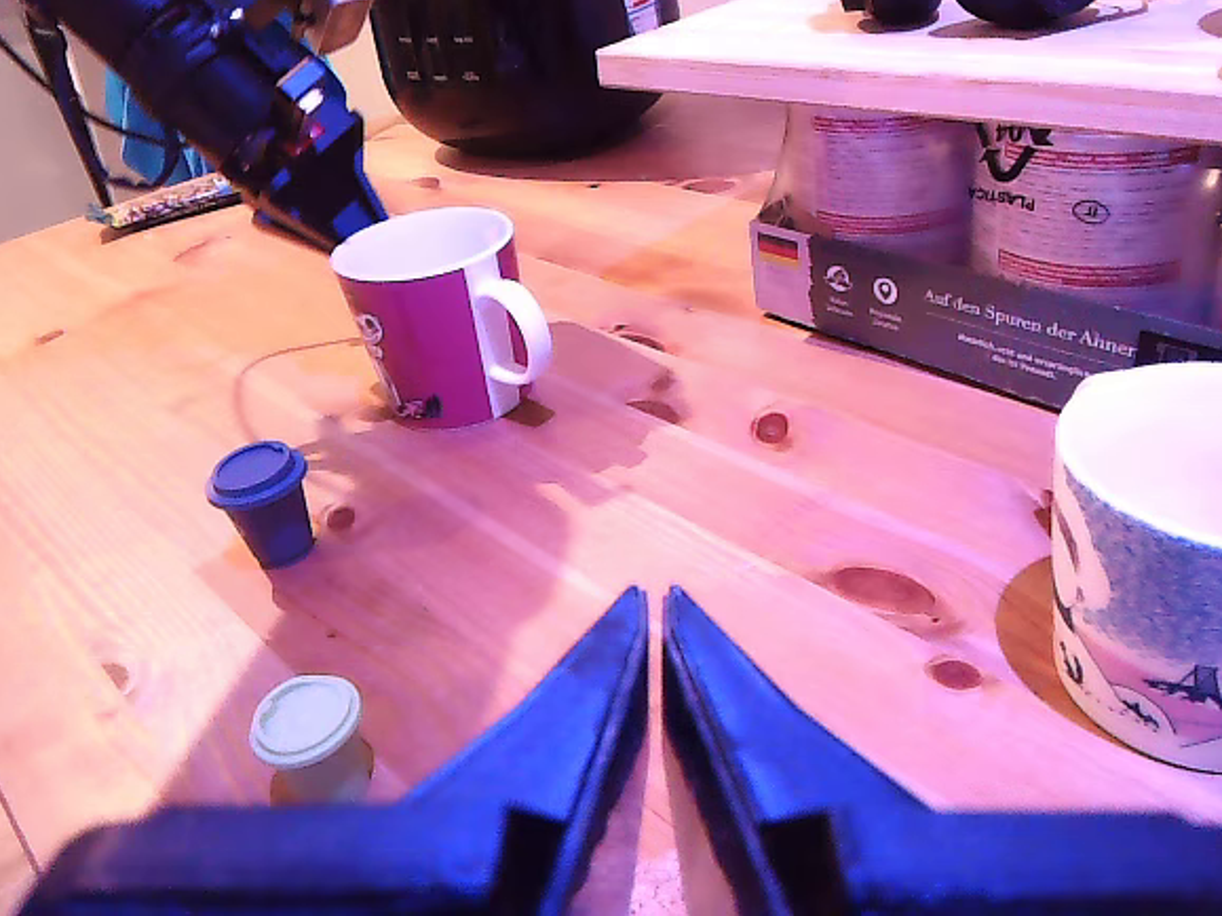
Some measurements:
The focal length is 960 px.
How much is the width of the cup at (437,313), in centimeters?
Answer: 8.2 cm
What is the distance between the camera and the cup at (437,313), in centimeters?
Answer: 42.7 cm
